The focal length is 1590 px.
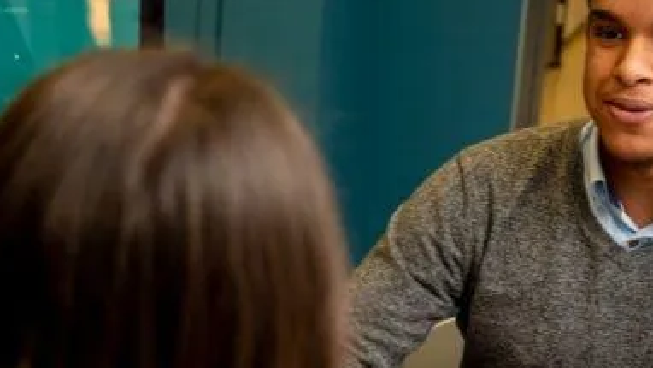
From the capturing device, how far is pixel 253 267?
79 centimetres

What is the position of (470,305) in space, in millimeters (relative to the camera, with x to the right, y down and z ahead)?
(174, 146, 1915)

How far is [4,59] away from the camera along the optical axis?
1349 millimetres

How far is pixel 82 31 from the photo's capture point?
1394mm

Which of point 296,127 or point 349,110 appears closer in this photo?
point 296,127

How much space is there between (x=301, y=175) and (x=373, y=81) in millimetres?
3199

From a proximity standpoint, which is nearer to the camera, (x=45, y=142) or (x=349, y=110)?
(x=45, y=142)

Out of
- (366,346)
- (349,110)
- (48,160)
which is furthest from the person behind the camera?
(349,110)

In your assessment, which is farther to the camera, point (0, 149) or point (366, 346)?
point (366, 346)

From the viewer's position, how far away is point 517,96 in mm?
3923

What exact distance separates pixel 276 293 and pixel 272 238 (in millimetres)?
29

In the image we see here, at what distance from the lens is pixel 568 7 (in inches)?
157

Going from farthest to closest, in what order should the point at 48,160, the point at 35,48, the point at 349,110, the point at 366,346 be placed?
the point at 349,110, the point at 366,346, the point at 35,48, the point at 48,160

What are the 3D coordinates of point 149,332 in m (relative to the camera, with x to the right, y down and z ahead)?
(-0.09, 0.07, 0.79)

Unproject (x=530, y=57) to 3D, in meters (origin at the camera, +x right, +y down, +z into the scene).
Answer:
(0.51, -0.31, 3.96)

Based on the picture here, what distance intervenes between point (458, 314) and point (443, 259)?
0.10 m

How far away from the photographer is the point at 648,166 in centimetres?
188

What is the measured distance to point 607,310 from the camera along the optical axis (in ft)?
6.06

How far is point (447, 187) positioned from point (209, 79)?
44.2 inches

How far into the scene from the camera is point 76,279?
2.56ft

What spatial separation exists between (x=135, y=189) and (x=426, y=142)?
3222mm

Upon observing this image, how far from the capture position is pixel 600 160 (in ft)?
6.25

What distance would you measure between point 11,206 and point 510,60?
10.4 ft
